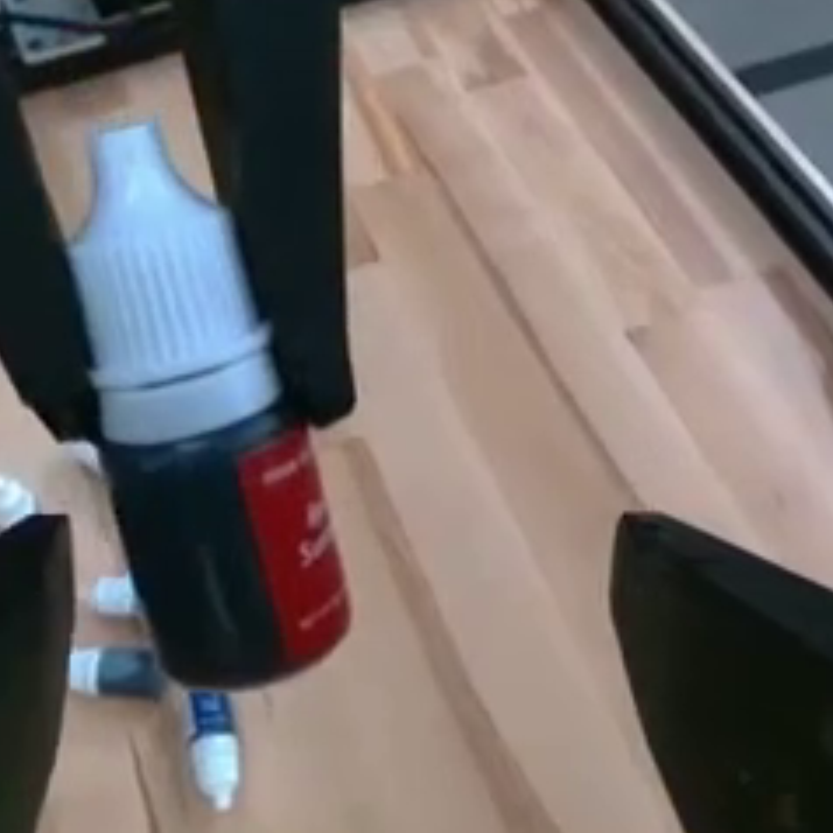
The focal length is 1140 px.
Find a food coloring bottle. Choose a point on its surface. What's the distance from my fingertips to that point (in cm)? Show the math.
Where the fingertips would meet: at (370, 572), depth ≈ 10.9 cm
Food coloring bottle: at (211, 460), depth ≈ 9.1 cm
Ahead = object depth - fingertip depth = 9.1 - 10.9 = -1.8 cm
Right of the fingertips ≈ -1.4 cm
Down from the fingertips ≈ -1.2 cm
Total distance = √(ahead² + right² + down²) = √((-1.8)² + (-1.4)² + (-1.2)²) = 2.6 cm
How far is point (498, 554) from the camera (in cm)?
46.8
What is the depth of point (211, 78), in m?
0.10
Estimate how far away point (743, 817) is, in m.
0.09
